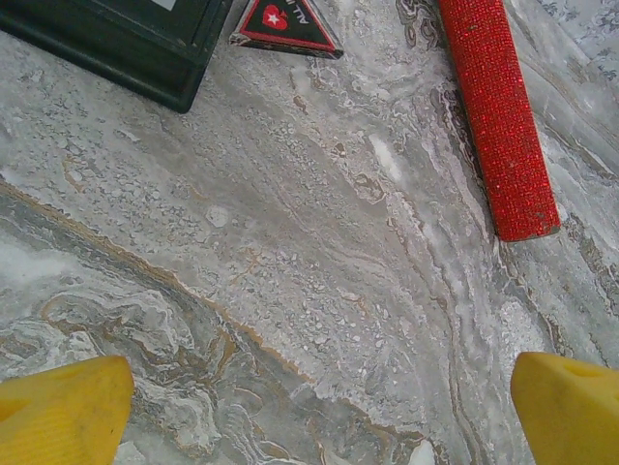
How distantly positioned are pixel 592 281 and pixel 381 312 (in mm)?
229

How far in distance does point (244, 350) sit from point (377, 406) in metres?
0.08

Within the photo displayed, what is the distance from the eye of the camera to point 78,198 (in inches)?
6.23

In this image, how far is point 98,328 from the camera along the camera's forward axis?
15.4cm

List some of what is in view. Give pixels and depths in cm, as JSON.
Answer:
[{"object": "chequered board", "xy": [117, 40], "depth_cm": 14.8}, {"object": "red tube", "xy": [493, 116], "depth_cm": 25.3}]

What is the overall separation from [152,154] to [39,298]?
7.5 centimetres

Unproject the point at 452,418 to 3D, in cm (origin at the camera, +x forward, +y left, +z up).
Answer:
(23.1, -8.5, -11.4)

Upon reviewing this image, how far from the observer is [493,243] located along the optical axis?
10.78 inches

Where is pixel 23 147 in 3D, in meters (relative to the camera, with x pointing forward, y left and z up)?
(0.152, 0.118, 0.035)

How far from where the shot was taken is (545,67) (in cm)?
34.8

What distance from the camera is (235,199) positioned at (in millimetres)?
190

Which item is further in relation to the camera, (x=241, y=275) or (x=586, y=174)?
(x=586, y=174)

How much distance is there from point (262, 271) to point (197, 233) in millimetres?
37

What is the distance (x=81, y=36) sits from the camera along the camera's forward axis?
0.501 feet

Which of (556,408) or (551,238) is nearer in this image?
(556,408)

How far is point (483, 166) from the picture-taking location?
268mm

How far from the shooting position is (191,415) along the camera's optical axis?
0.17 m

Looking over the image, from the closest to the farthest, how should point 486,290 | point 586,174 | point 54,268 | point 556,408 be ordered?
point 556,408
point 54,268
point 486,290
point 586,174
